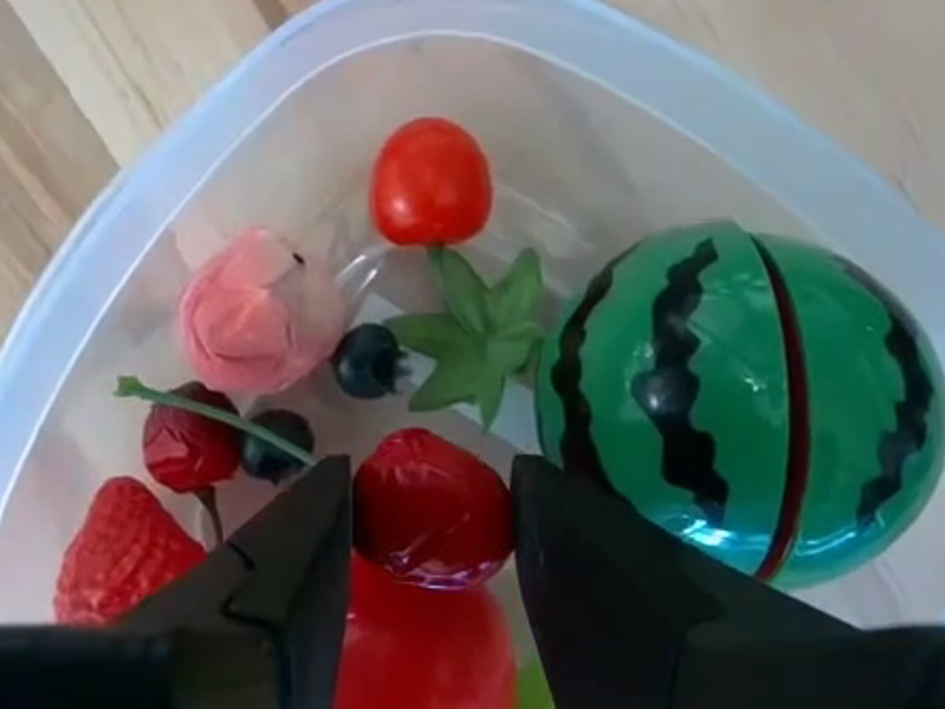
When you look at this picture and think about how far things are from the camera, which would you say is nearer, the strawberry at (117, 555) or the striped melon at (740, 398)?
The striped melon is the nearer one.
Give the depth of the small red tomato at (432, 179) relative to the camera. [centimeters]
Roughly 13.3 cm.
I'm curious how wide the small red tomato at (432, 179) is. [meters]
roughly 0.024 m
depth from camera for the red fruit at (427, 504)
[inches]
I'd estimate 3.9 in.
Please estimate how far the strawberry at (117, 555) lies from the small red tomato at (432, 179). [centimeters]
~9.1 cm
